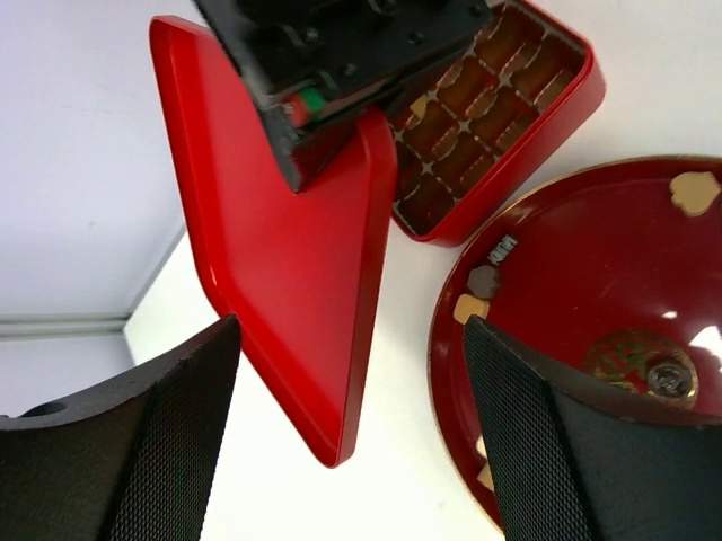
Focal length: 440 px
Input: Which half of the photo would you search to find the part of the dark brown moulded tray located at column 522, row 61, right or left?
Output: Right.
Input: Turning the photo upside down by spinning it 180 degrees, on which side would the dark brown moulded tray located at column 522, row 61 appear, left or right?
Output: Left.
